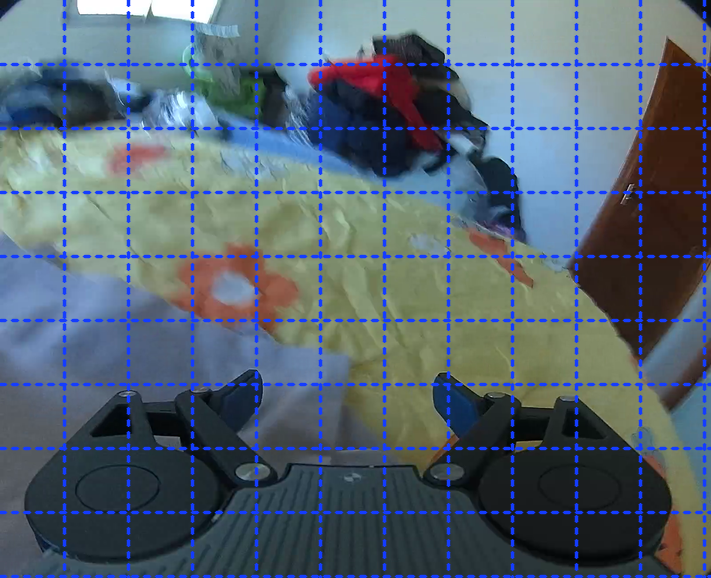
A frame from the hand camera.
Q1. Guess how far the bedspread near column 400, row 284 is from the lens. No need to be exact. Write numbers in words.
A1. Thirty-three centimetres

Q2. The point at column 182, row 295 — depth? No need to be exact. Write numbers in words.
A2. Twenty-two centimetres

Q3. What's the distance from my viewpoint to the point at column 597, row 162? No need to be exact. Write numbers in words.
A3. One hundred thirty-five centimetres

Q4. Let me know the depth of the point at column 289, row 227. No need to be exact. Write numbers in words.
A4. Thirty-four centimetres

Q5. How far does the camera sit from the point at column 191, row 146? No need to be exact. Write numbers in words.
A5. Forty-six centimetres

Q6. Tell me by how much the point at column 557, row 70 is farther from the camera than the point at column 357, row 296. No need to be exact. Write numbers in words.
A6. Ninety-five centimetres

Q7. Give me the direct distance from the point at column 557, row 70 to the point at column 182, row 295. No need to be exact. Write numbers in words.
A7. Two hundred six centimetres

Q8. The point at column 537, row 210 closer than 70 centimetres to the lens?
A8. No

